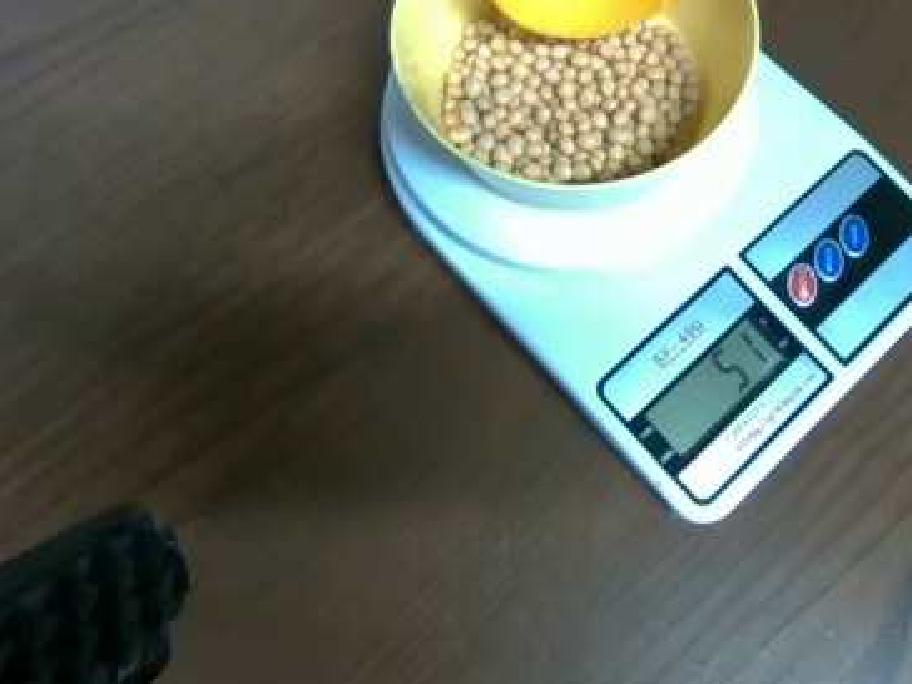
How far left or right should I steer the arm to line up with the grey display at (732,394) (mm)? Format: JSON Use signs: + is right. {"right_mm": 59}
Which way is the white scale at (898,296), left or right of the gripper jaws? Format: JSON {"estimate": "right"}
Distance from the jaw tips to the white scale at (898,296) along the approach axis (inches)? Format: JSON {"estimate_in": 7.6}
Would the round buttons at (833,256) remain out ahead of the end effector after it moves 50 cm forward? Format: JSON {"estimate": false}
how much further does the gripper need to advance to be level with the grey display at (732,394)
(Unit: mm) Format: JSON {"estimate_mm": 167}
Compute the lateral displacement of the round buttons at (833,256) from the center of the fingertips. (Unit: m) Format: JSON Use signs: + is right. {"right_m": 0.099}
